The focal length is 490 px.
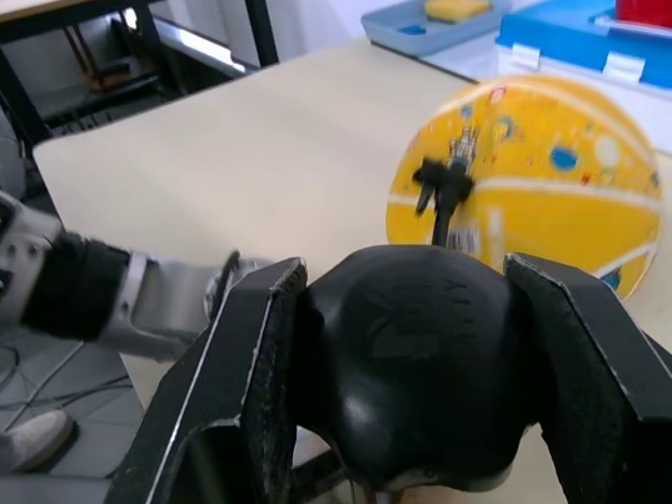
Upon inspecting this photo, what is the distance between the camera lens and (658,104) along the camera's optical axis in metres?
0.456

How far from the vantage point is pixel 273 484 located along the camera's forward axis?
68 millimetres

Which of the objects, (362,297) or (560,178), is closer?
(362,297)

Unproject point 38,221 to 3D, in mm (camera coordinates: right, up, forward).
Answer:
(-164, 17, 275)

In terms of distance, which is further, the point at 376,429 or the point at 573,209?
the point at 573,209

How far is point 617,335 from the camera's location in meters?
0.063

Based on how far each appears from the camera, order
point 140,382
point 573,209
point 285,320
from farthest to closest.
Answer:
point 140,382
point 573,209
point 285,320

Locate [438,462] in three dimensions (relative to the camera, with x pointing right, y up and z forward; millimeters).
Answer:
(14, -28, 66)

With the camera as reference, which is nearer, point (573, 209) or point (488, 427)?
point (488, 427)

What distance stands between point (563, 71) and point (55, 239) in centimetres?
51.4

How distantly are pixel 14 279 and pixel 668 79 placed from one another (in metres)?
0.545

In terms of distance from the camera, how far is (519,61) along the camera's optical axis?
0.566 m

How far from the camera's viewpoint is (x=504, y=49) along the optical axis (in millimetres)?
578

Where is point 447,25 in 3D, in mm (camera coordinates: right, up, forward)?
(183, 373, 789)

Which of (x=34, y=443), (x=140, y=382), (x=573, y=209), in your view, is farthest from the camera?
(x=34, y=443)

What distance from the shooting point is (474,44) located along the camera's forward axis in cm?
75.1

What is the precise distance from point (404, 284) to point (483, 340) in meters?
0.016

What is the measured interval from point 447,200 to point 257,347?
0.208 meters

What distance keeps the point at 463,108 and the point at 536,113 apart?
54 millimetres

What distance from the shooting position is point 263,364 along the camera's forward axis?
2.63 inches

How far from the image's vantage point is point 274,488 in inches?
2.72

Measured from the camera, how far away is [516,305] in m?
0.082
